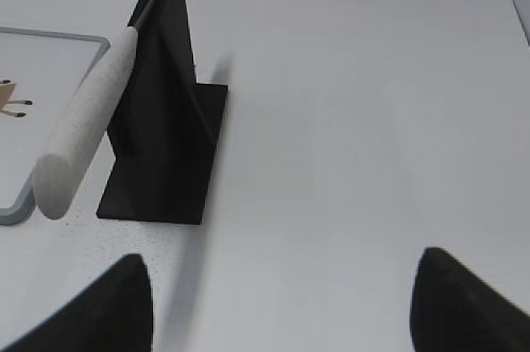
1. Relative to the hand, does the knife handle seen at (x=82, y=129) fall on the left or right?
left
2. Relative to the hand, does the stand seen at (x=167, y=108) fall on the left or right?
left
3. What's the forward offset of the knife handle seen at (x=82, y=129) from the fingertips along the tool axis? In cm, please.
14.3 centimetres
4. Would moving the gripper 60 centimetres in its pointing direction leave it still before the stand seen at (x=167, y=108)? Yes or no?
no
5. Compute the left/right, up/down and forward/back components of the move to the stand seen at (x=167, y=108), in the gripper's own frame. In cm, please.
left by 8.2 centimetres, then down by 3.5 centimetres, then forward by 27.4 centimetres
